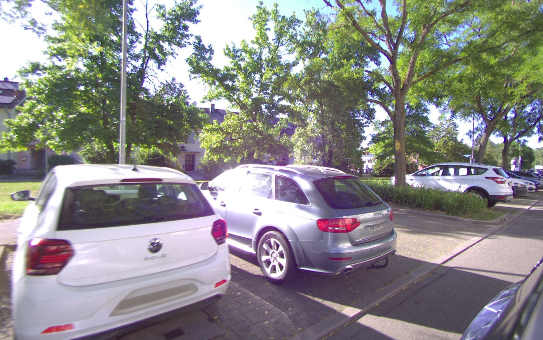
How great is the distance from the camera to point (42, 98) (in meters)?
12.6

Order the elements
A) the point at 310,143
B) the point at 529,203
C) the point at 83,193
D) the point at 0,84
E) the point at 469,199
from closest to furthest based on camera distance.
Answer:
the point at 83,193
the point at 469,199
the point at 529,203
the point at 310,143
the point at 0,84

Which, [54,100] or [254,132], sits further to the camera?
[254,132]

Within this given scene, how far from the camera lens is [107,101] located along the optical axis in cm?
1468

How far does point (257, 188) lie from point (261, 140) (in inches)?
527

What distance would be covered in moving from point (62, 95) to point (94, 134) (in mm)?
2488

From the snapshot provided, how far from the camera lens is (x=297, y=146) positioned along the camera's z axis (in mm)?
24124

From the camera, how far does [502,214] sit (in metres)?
8.60

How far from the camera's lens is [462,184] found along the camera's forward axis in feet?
35.4

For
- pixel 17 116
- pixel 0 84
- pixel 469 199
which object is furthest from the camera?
pixel 0 84

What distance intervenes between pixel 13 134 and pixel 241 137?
1257 cm

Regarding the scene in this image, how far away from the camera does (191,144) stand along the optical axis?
3633 centimetres

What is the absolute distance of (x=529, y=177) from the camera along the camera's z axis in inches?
741

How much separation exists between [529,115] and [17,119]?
39553 mm

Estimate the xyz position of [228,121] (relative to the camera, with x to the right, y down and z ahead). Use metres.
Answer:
(-2.42, -2.74, 17.52)

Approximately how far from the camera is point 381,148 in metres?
36.8

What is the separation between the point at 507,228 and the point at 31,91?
68.8 ft

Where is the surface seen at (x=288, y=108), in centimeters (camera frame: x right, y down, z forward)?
(126, -348, 1754)

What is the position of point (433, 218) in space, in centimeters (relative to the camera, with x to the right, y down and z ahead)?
(486, 144, 825)

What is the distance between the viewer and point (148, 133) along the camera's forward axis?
49.2 ft

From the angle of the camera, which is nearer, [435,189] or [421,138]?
[435,189]

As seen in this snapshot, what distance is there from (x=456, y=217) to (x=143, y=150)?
17.4 metres

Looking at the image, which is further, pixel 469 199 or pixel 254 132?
pixel 254 132
